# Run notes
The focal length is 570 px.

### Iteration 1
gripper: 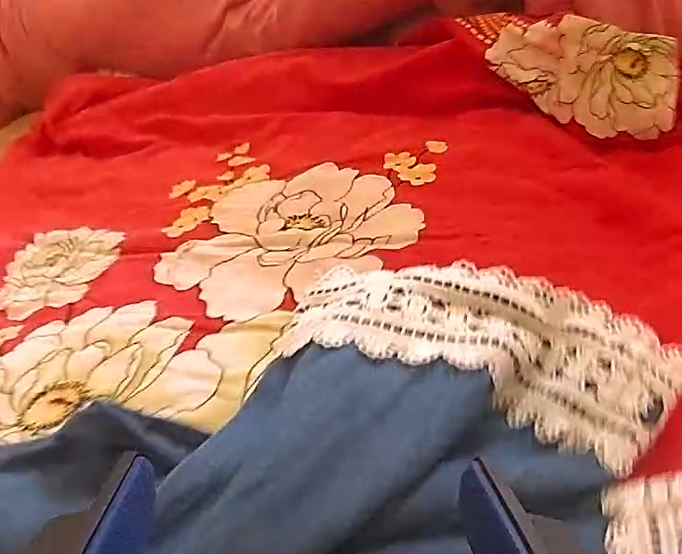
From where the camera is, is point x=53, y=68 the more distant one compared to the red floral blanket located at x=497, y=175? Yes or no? yes
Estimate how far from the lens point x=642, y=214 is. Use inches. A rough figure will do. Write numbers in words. twelve inches
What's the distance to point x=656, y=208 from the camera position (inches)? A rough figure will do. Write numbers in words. twelve inches
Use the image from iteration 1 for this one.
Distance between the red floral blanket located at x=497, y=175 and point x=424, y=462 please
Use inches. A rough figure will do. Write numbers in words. nine inches

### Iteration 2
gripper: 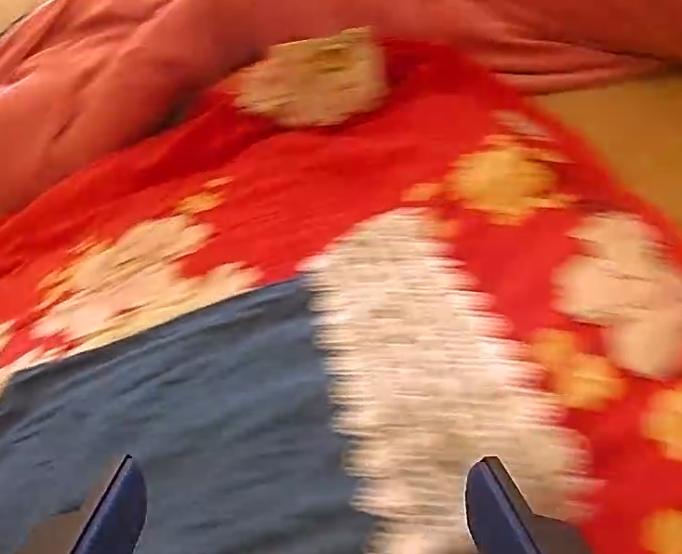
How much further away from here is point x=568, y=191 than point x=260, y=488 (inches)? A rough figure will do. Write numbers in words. five inches
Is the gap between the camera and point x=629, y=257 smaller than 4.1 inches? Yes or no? no
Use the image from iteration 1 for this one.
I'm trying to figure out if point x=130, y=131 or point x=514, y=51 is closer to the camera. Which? point x=514, y=51
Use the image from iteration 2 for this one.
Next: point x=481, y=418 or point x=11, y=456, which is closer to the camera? point x=481, y=418
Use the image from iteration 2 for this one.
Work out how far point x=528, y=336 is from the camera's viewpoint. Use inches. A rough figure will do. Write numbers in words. nine inches
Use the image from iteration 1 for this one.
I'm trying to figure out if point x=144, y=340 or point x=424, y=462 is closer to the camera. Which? point x=424, y=462
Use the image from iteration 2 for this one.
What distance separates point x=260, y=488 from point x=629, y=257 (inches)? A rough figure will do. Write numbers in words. seven inches
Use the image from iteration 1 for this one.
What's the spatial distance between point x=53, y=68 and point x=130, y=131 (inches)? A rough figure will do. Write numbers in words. ten inches
